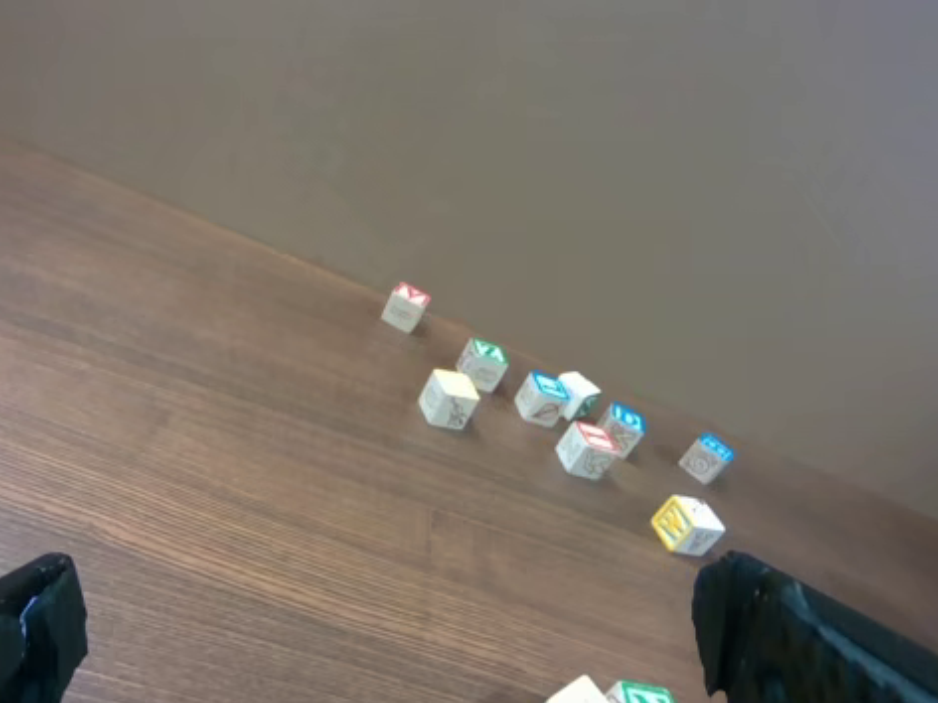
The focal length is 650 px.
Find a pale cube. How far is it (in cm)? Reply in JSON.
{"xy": [450, 396], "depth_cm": 45.8}
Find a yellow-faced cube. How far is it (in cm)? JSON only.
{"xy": [688, 527], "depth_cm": 44.6}
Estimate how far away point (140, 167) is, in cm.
59.5
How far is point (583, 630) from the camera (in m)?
0.356
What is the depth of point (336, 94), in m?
0.553
